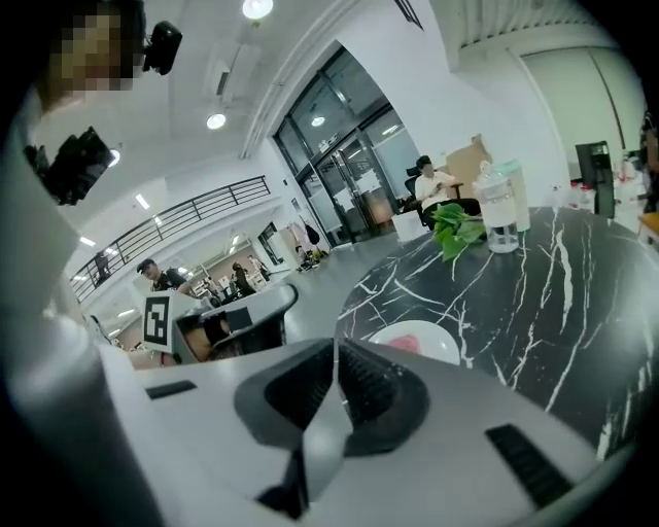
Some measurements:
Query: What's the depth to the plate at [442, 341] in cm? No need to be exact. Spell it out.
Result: Nineteen centimetres
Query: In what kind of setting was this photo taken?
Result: A large indoor workspace with white walls
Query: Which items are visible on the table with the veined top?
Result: A clear bottle, green leaves and a plate
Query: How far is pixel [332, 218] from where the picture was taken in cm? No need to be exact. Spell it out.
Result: Four hundred thirty-five centimetres
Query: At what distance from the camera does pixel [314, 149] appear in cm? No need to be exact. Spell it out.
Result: Three hundred sixty-four centimetres
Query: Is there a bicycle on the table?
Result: No, there is no bicycle on the table.
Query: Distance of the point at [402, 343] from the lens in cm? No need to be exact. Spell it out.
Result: Twenty-three centimetres
